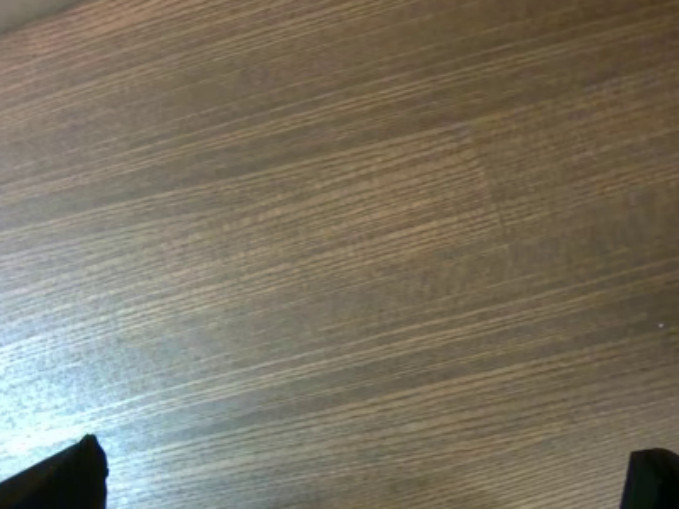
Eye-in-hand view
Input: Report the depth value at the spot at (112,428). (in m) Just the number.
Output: 0.277
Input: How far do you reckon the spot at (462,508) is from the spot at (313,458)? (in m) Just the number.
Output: 0.072
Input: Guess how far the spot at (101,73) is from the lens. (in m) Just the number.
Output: 0.306
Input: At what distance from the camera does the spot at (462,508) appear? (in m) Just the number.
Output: 0.242
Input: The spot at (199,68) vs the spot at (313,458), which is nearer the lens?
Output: spot at (313,458)
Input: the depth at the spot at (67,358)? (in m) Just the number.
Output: 0.287
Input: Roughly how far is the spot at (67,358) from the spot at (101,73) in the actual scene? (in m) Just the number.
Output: 0.152
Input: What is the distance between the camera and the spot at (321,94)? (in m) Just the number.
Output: 0.282
